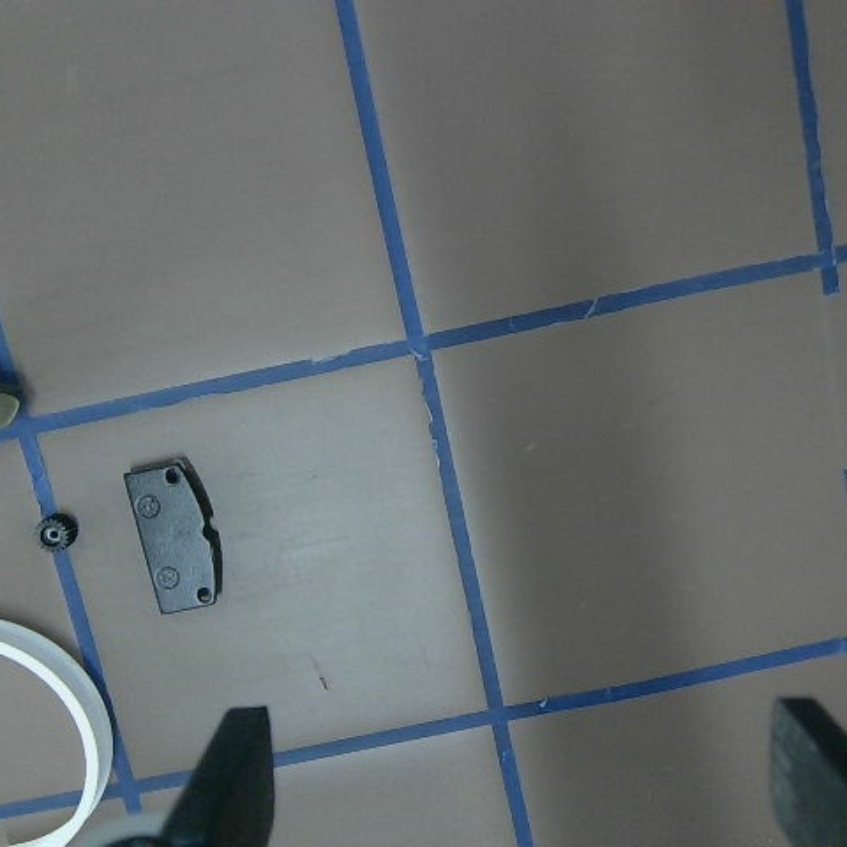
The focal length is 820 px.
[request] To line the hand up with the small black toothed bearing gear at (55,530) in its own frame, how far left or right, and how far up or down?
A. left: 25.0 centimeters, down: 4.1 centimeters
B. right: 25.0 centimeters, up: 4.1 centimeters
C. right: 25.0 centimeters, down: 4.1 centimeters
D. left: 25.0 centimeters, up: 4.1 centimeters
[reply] A
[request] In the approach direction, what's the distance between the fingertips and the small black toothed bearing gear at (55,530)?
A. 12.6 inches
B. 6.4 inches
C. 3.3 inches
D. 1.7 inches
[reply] A
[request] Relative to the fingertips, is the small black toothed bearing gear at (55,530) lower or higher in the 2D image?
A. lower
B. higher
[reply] B
